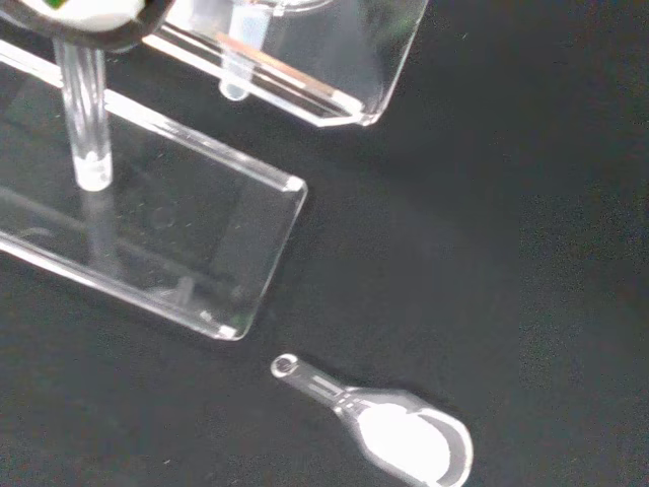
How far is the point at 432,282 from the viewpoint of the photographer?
0.35 m

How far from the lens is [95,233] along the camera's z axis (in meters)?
0.31

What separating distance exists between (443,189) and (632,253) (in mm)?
130

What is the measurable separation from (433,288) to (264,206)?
105 mm

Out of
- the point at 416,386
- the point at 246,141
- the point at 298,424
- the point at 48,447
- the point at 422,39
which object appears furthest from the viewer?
the point at 422,39

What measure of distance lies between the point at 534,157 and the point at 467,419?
0.18m

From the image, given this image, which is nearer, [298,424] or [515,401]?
[298,424]

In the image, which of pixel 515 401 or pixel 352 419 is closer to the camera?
pixel 352 419

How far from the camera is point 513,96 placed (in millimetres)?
417

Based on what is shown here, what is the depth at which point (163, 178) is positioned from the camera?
32.8cm

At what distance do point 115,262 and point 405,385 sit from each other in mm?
159

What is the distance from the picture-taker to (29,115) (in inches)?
12.63

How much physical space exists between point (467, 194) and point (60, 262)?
0.757 ft

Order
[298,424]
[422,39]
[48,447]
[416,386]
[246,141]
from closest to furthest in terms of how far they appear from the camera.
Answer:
[48,447], [298,424], [416,386], [246,141], [422,39]

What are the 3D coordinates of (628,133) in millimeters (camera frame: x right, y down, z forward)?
(208, -77, 433)

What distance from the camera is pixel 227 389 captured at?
29.7 cm

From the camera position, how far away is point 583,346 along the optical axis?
360mm

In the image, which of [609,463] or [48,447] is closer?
[48,447]

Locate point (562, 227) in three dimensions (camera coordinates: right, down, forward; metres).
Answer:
(0.146, -0.010, 0.388)

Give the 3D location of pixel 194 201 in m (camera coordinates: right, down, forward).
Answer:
(-0.070, -0.023, 0.327)

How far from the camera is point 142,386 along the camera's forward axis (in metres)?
0.29

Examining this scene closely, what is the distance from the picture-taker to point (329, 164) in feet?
1.18

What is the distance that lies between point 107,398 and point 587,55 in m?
0.39
